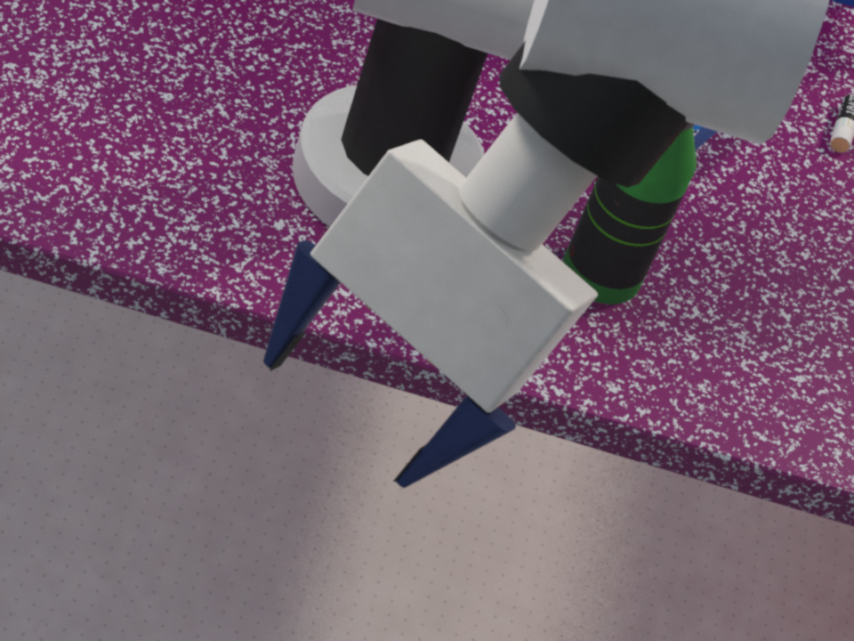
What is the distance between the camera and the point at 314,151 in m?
1.45

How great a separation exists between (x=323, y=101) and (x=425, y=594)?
34.47 inches

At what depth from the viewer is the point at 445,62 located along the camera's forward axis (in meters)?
1.37

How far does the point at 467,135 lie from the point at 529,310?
22.65 inches

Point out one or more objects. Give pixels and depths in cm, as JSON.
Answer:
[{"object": "bottle", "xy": [630, 224], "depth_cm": 141.9}]

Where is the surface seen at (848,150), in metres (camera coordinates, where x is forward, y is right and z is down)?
(1.629, 0.298, -0.120)

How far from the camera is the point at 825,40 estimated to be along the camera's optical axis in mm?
1705

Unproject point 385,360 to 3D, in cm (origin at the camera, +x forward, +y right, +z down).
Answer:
(140.4, -2.5, 2.4)

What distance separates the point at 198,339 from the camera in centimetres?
239.2

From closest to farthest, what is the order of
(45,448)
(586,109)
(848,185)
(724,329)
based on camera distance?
(586,109) → (724,329) → (848,185) → (45,448)

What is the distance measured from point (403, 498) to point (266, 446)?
0.15 metres

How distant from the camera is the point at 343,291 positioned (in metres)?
1.43

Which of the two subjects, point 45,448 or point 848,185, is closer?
point 848,185

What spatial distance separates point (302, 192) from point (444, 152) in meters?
0.10

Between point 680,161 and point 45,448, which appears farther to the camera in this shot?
point 45,448

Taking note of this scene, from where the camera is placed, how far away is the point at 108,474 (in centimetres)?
225.2

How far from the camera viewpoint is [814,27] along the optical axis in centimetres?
86.2

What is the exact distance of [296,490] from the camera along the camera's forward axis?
7.533ft
